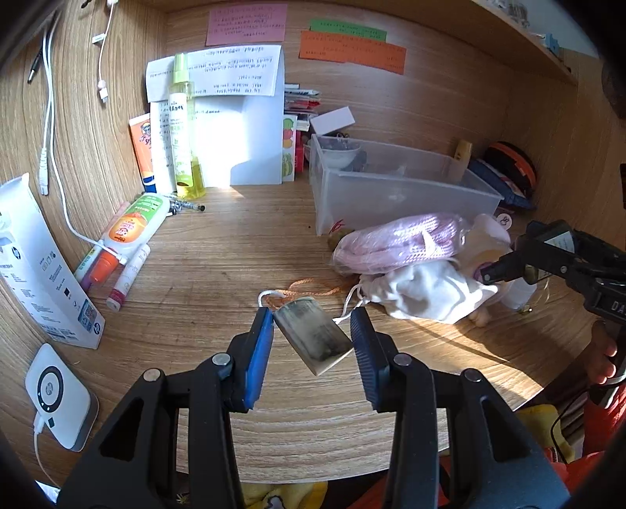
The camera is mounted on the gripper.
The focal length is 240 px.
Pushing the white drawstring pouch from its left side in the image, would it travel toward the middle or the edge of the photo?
The edge
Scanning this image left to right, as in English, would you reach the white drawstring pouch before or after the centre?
After
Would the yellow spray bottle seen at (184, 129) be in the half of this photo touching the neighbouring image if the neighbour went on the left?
Yes
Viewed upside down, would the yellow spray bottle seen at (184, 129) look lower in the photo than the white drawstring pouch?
Yes
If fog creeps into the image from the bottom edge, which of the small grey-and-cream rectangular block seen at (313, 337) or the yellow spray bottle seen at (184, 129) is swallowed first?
The small grey-and-cream rectangular block
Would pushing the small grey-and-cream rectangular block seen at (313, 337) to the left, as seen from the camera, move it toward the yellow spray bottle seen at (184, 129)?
Yes
